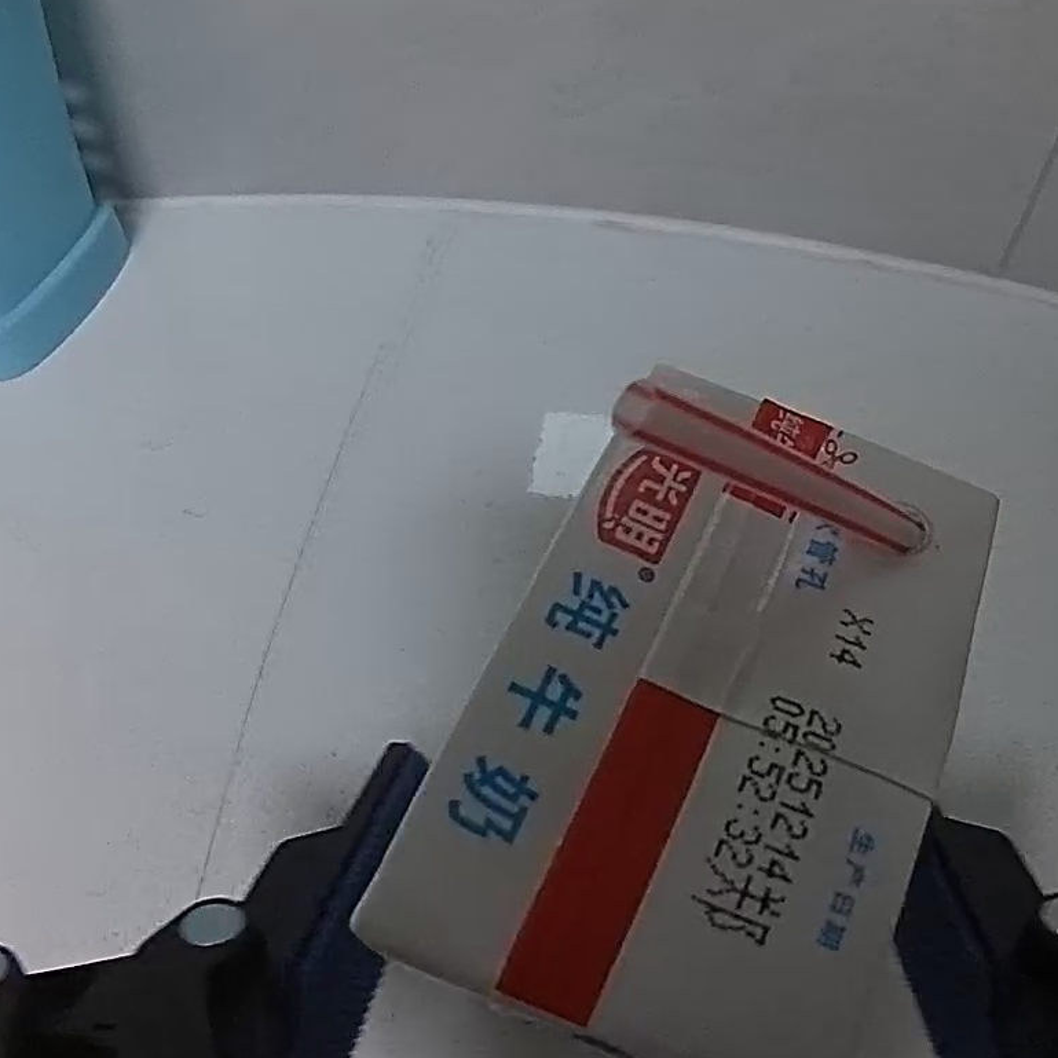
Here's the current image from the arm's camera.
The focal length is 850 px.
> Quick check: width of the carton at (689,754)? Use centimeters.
about 3.9 centimeters
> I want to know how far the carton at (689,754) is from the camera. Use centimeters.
about 6.6 centimeters
